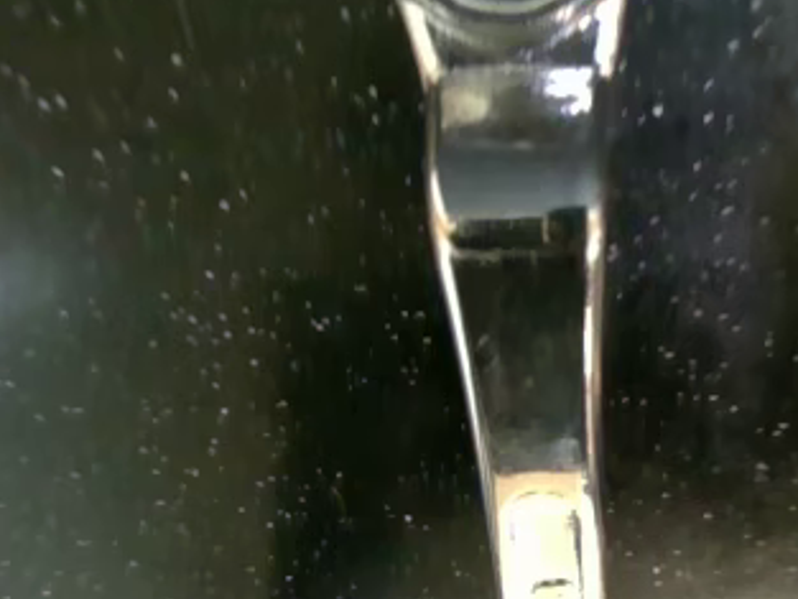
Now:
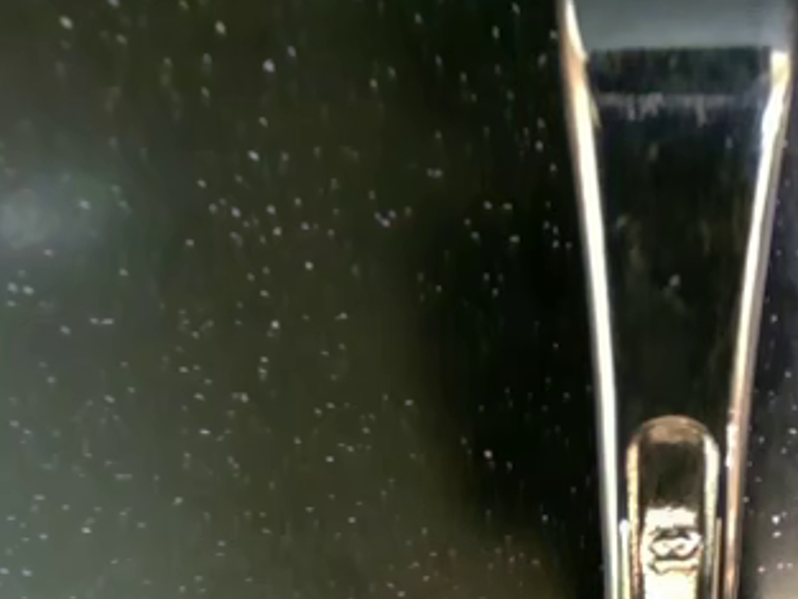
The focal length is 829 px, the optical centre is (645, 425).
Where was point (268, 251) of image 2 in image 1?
[219, 350]
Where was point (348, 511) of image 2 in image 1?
[285, 571]
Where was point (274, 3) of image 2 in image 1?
[229, 158]
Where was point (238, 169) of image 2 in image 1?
[195, 285]
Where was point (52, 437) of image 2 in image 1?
[22, 510]
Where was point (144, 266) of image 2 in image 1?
[112, 364]
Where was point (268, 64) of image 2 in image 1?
[223, 204]
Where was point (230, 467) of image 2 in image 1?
[181, 534]
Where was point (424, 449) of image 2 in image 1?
[352, 516]
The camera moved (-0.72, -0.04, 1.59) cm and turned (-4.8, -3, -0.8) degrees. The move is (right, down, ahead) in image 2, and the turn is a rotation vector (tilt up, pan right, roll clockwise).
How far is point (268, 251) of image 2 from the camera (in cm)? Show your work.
Match in image 1: (219, 350)
Lens distortion: small
Without the rotation = (219, 350) rotated by (4.8, 3, 0.8) degrees = (270, 276)
Shift in y = 276 - 251 = 25 px
Pixels from centre = 276 - 425 = -149 px
Depth = (focal length * move down - pixels from centre * move ahead) / shift = (829 * (-0.04) - (-149) * 1.59) / 25 = (-33.16 - (-236.91)) / 25 = 203.75 / 25 = 8.2 cm
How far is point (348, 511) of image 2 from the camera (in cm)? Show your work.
Match in image 1: (285, 571)
Lens distortion: small
Without the rotation = (285, 571) rotated by (4.8, 3, 0.8) degrees = (338, 493)
Shift in y = 493 - 511 = -18 px
Pixels from centre = 493 - 425 = 68 px
Depth = (focal length * move down - pixels from centre * move ahead) / shift = (829 * (-0.04) - 68 * 1.59) / (-18) = (-33.16 - 108.12) / (-18) = -141.28 / (-18) = 7.8 cm
